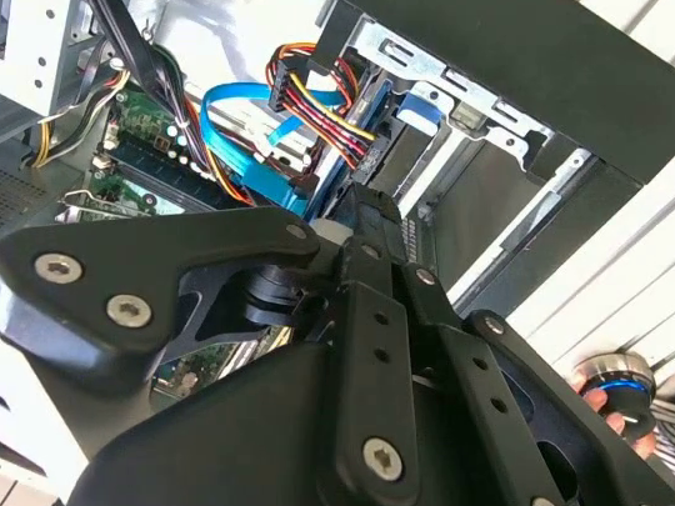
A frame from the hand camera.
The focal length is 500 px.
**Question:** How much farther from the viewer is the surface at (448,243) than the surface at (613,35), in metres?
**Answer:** 0.167 m

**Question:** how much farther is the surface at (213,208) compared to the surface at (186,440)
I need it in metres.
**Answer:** 0.298 m

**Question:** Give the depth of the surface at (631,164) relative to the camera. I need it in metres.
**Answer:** 0.177 m

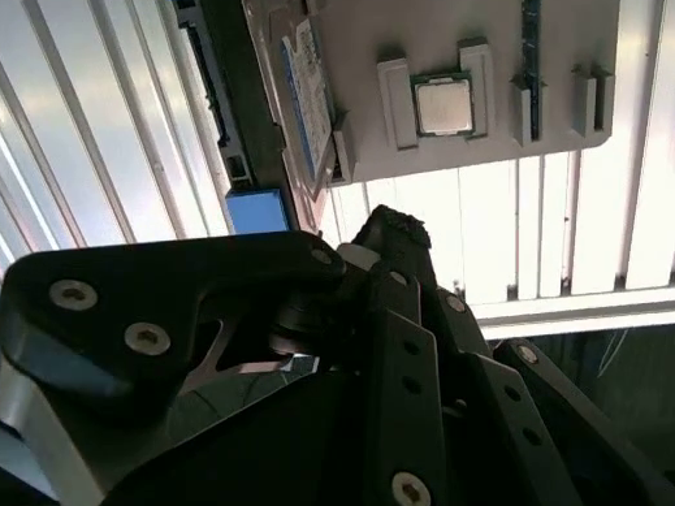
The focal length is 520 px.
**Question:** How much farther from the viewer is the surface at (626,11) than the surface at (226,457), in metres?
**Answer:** 0.219 m

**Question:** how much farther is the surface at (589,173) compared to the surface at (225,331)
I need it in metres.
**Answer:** 0.236 m

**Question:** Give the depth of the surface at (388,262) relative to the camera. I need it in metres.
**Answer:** 0.131 m

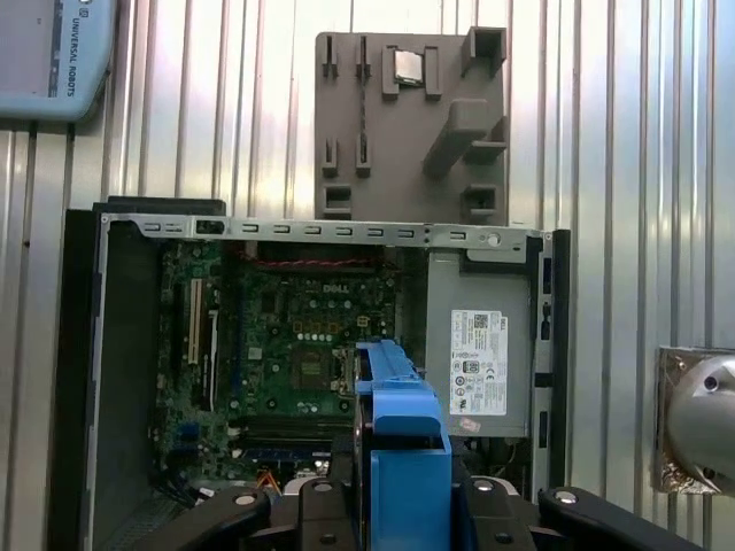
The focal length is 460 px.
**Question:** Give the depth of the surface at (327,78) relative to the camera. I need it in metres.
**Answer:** 0.496 m

